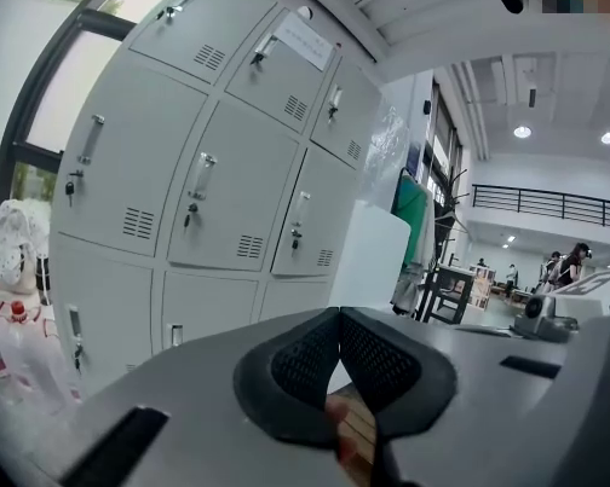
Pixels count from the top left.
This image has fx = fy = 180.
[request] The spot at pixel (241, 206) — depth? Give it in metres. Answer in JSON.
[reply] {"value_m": 0.489}
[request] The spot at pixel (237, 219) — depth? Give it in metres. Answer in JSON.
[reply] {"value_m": 0.493}
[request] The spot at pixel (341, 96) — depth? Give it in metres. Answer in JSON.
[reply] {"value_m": 0.550}
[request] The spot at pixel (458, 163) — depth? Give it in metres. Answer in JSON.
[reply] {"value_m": 3.997}
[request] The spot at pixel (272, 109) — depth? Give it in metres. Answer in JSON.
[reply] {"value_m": 0.453}
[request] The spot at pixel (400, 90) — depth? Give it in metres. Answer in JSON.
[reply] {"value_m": 1.355}
